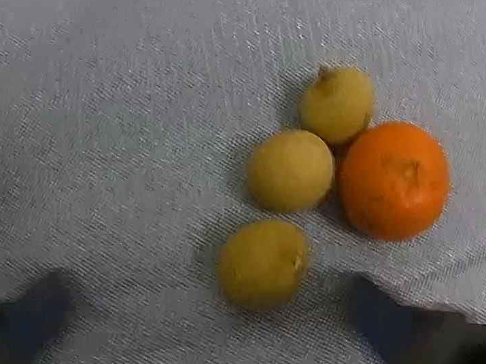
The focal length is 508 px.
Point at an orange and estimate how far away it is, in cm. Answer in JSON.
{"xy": [395, 180], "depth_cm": 14.4}
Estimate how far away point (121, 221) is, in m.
0.158
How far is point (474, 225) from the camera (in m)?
0.161
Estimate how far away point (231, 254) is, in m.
0.142
